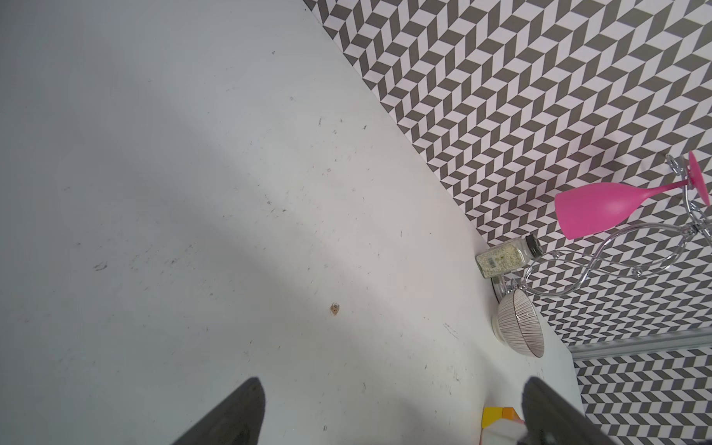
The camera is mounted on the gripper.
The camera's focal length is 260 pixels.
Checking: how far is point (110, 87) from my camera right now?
22.4 cm.

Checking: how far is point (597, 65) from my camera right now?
37.8 cm.

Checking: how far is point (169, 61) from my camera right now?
26.5 cm.

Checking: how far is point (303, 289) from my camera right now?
24.8 cm.

